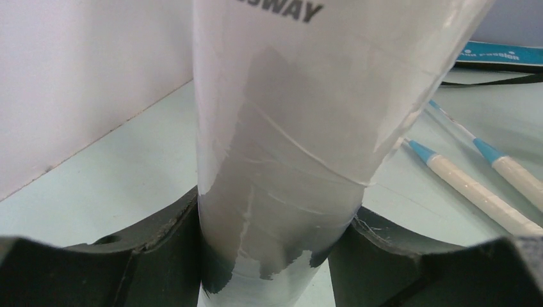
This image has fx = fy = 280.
Prompt: Left/right offset of the white tube at pixel x=485, y=199 with respect to the end effector (centimetres)?
Response: 27.9 cm to the right

Prompt: If the hand keeps moving straight where it points, how far until the fingertips are level with the white tube at pixel x=485, y=199 (centimetres)?
Response: About 9.7 cm

